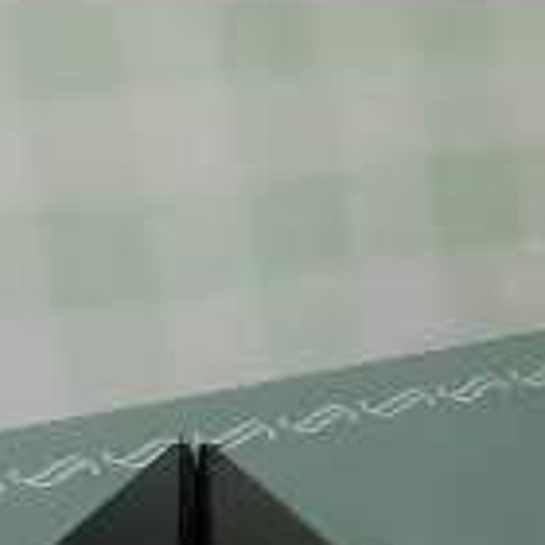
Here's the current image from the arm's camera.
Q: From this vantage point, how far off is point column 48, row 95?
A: 13 inches
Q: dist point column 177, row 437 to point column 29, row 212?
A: 4 inches
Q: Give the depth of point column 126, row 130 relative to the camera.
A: 13 inches
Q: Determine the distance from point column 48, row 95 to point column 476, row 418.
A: 8 inches
